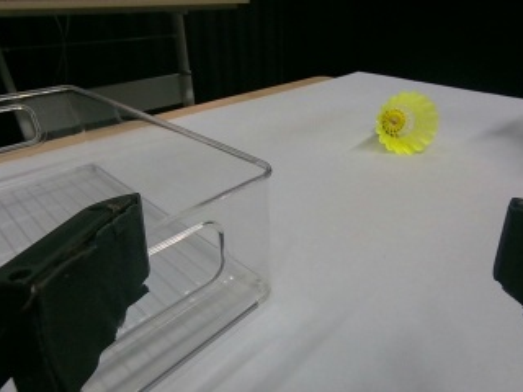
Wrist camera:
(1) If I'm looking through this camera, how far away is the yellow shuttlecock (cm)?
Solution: 38
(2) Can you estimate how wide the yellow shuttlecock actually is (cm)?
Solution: 6
